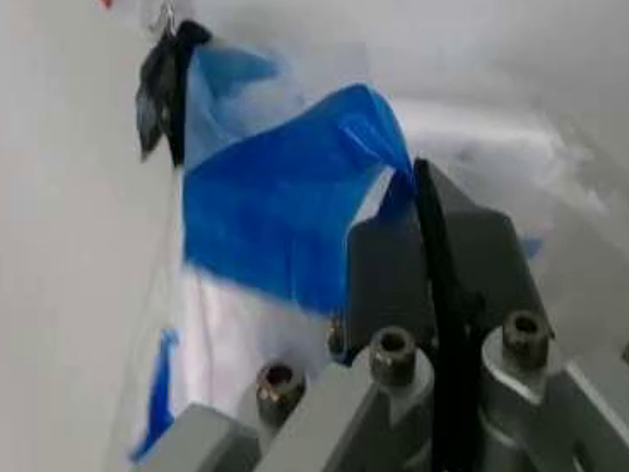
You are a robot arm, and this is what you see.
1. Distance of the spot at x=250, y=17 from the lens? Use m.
0.329 m
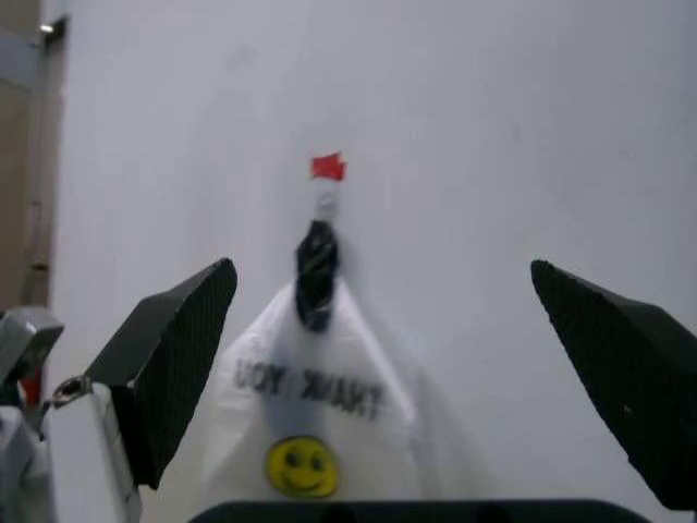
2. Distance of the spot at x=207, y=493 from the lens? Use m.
0.491 m
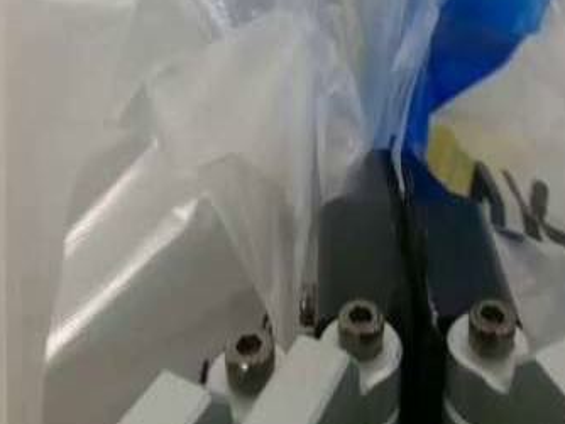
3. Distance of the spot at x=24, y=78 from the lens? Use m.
0.214 m
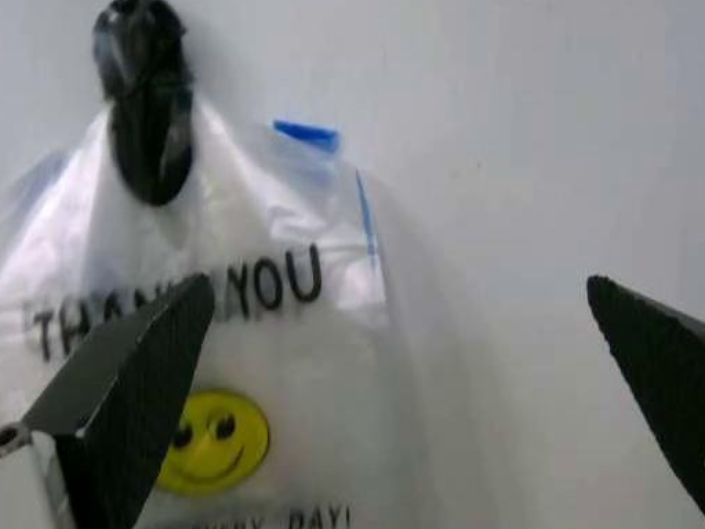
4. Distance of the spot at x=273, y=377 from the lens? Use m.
0.322 m
